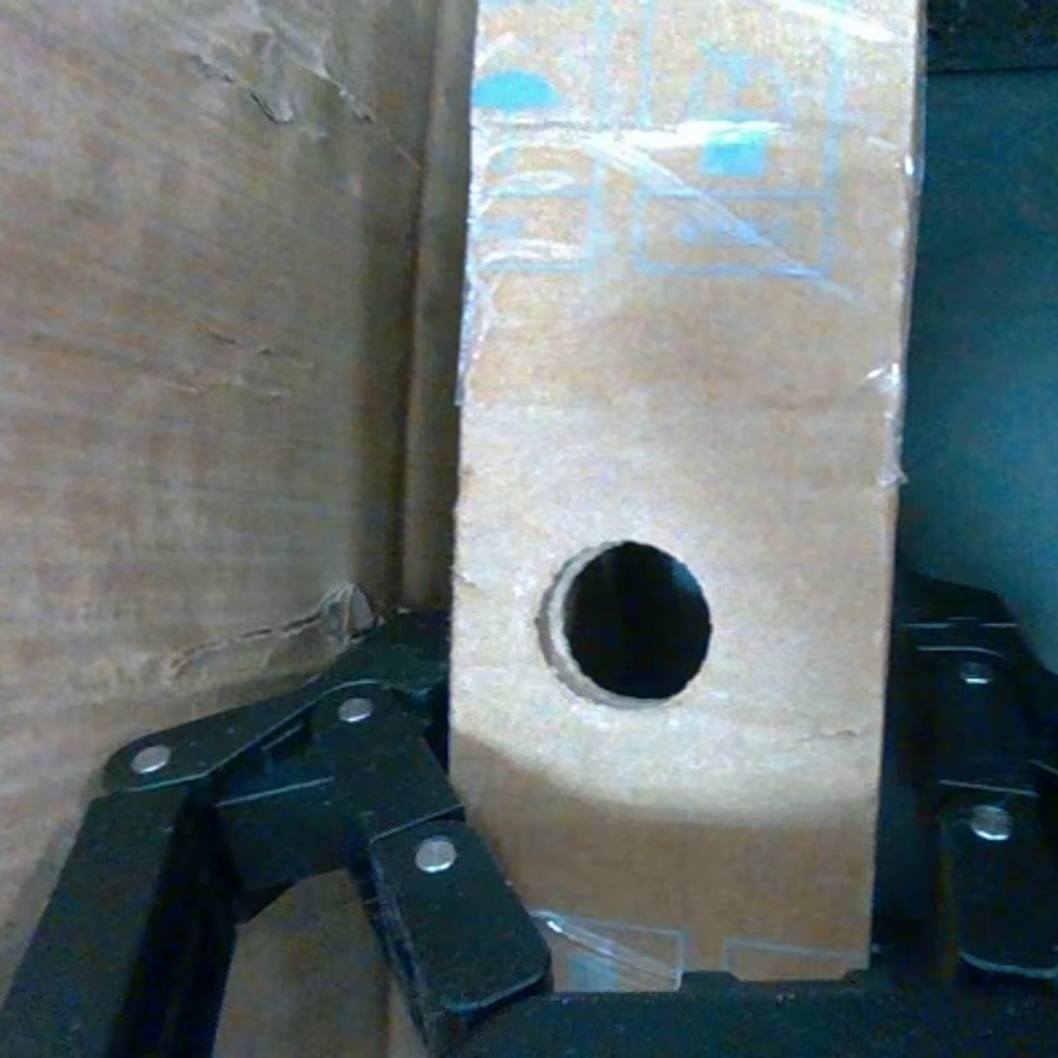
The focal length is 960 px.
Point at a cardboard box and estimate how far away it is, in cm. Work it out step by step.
Location: (693, 192)
Edge pixels: (460, 482), (894, 499)
Size in pixels = √((894 − 460)² + (499 − 482)²) = 434 px
Real size ≈ 5.4 cm
Distance = focal length × real size / size in pixels = 960 × 5.4 / 434 = 11.9 cm
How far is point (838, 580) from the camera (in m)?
0.115
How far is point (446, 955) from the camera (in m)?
0.081
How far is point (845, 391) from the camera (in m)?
0.114
